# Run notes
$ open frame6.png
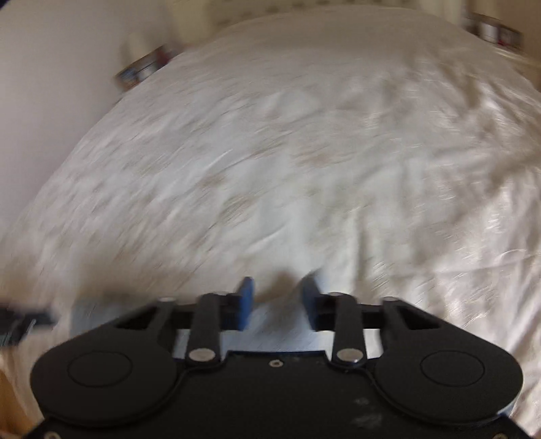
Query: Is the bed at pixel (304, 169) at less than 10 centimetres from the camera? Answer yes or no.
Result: no
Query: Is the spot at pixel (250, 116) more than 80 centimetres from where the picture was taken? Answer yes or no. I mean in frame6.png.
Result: no
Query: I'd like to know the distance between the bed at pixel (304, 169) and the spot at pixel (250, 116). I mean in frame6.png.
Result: My estimate is 20.7 centimetres.
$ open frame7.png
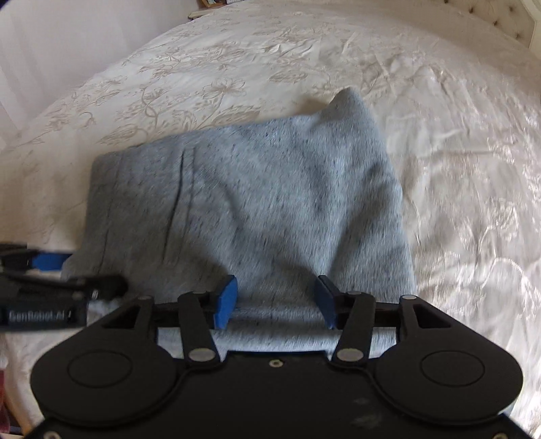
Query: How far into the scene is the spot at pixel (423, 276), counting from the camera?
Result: 17.6 centimetres or so.
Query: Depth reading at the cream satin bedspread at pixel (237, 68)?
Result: The camera is 38.2 centimetres from the cream satin bedspread at pixel (237, 68).
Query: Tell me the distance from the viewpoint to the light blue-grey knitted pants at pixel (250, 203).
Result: Roughly 18.1 centimetres.
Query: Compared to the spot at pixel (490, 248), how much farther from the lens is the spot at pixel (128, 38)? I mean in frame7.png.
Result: Around 84.7 centimetres deeper.
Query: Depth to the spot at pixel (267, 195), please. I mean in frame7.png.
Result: It's 18.4 centimetres away.
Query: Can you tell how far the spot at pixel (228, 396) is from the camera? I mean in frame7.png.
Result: It's about 4.4 centimetres away.
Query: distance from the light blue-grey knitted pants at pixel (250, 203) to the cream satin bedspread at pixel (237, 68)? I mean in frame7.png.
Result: Best guess: 32.8 centimetres.
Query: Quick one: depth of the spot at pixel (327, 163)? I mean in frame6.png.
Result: Somewhere near 32.8 centimetres.
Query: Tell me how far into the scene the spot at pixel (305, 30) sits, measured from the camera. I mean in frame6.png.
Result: Estimated at 90.6 centimetres.
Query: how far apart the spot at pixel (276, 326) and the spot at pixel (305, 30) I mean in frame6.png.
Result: approx 118.5 centimetres
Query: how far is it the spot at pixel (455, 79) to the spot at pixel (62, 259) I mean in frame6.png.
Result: Approximately 92.1 centimetres.
